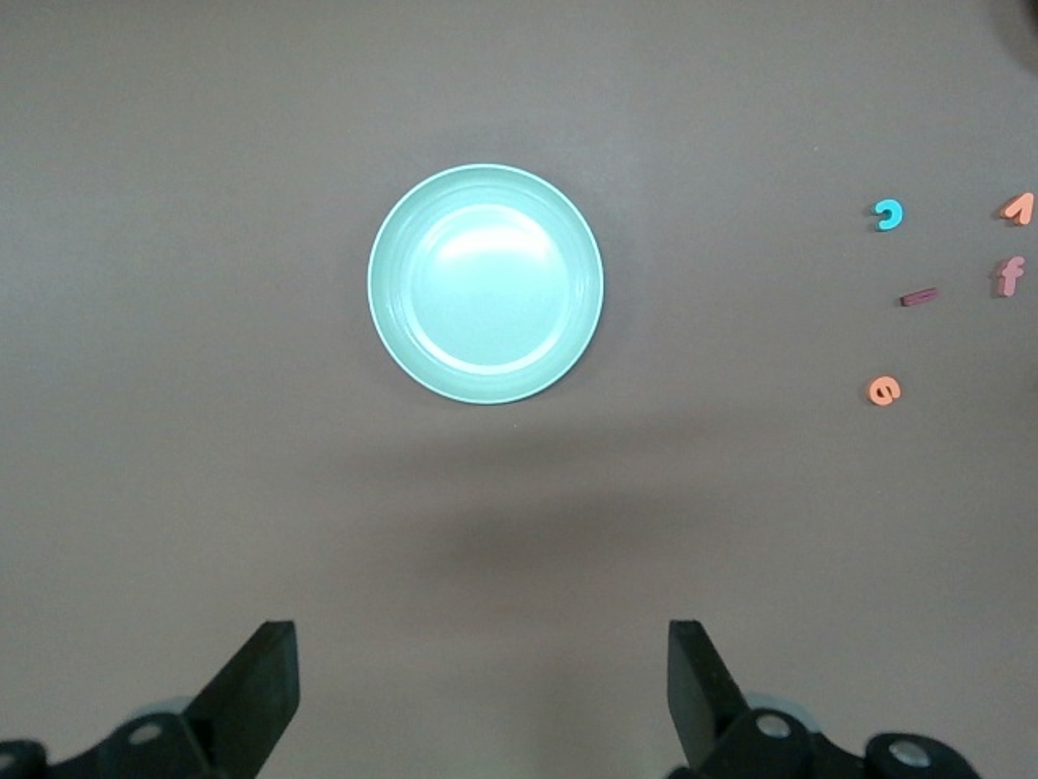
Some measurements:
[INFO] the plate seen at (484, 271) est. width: 195 mm.
